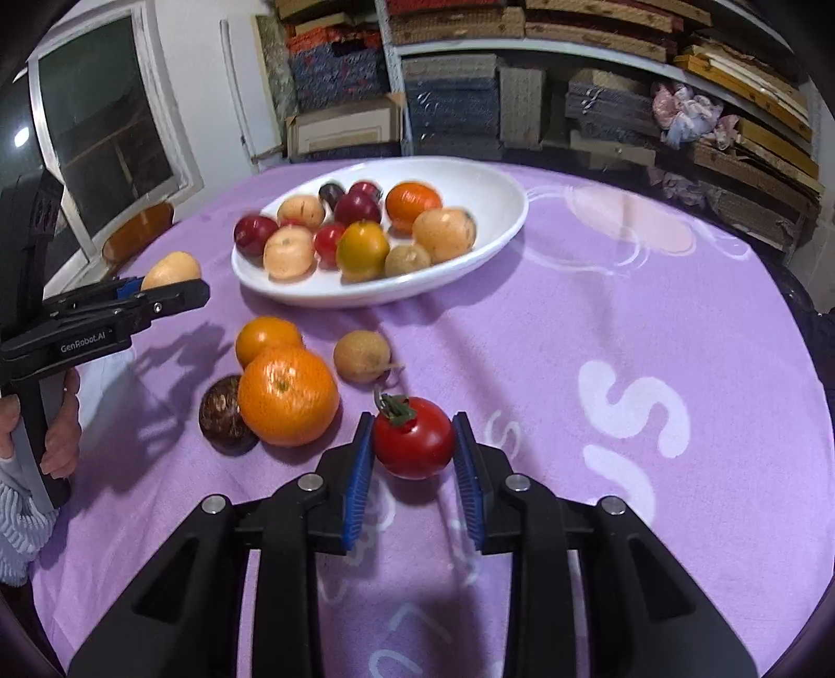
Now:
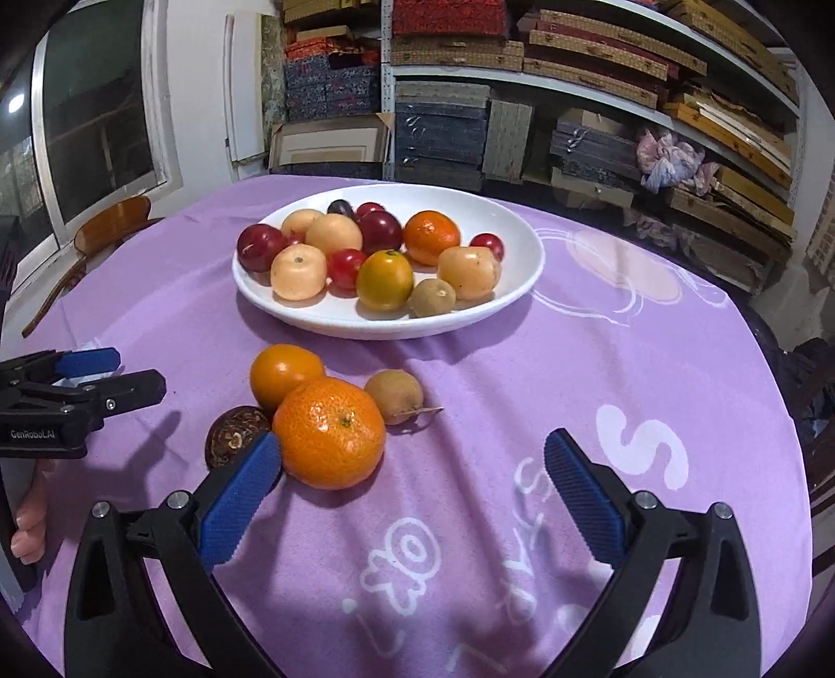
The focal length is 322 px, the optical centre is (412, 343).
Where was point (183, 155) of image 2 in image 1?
[201, 157]
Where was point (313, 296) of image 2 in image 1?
[303, 273]
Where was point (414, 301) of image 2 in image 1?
[388, 267]
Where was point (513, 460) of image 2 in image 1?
[484, 414]
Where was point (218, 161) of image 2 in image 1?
[237, 159]
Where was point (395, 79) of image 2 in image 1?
[400, 58]
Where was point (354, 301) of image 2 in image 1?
[339, 274]
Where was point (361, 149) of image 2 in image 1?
[376, 130]
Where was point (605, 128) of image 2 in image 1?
[619, 86]
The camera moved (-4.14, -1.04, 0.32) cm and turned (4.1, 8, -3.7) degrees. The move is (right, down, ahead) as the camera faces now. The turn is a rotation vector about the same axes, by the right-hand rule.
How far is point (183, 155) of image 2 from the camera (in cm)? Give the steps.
Match in image 1: (201, 157)
Lens distortion: too large to triangulate
Estimated depth ~ 94.2 cm
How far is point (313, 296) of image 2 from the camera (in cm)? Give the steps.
Match in image 1: (303, 273)
Lens distortion: small
Corrected for the turn = (303, 273) rotated by (-4.1, -8, 3.7) degrees = (256, 285)
Parallax in x = 256 - 313 = -57 px
Pixels from centre = 256 - 412 = -156 px
Depth = (focal length * move right - pixels from centre * move ahead) / parallax = (322 * (-4.14) - (-156) * 0.32) / (-57) = (-1333.08 - (-49.92)) / (-57) = -1283.16 / (-57) = 22.5 cm
